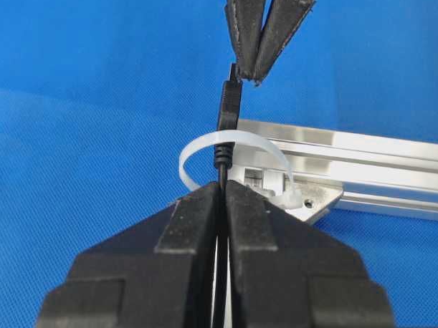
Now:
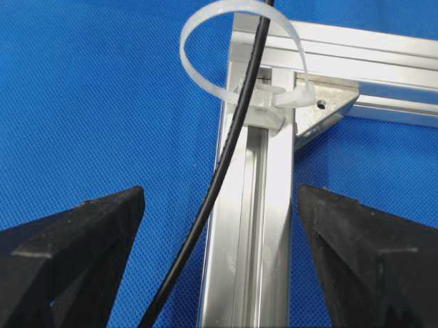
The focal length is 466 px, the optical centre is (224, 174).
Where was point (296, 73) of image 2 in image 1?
[285, 175]
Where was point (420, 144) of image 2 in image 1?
[402, 235]
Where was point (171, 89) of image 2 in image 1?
[170, 184]
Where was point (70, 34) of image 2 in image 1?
[77, 133]
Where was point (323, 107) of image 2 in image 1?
[310, 206]
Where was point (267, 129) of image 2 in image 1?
hidden
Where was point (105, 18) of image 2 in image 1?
[109, 116]
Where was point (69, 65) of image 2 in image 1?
[76, 162]
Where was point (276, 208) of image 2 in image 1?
hidden
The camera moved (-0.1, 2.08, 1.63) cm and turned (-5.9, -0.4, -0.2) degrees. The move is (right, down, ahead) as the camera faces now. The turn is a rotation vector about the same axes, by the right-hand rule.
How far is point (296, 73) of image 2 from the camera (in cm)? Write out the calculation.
In image 1: (285, 175)
Lens distortion: small
Corrected for the turn = (285, 175) rotated by (5.9, 0.4, 0.2) degrees = (289, 127)
Parallax in y = 127 - 73 = 54 px
Pixels from centre = 127 - 174 = -47 px
Depth = (focal length * move down - pixels from centre * move ahead) / parallax = (466 * 2.08 - (-47) * 1.63) / 54 = (969.28 - (-76.61)) / 54 = 1045.89 / 54 = 19.4 cm
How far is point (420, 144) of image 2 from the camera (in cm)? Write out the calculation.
In image 1: (402, 235)
Lens distortion: small
Corrected for the turn = (402, 235) rotated by (5.9, 0.4, 0.2) degrees = (404, 187)
Parallax in y = 187 - 144 = 43 px
Pixels from centre = 187 - 174 = 13 px
Depth = (focal length * move down - pixels from centre * move ahead) / parallax = (466 * 2.08 - 13 * 1.63) / 43 = (969.28 - 21.19) / 43 = 948.09 / 43 = 22.0 cm
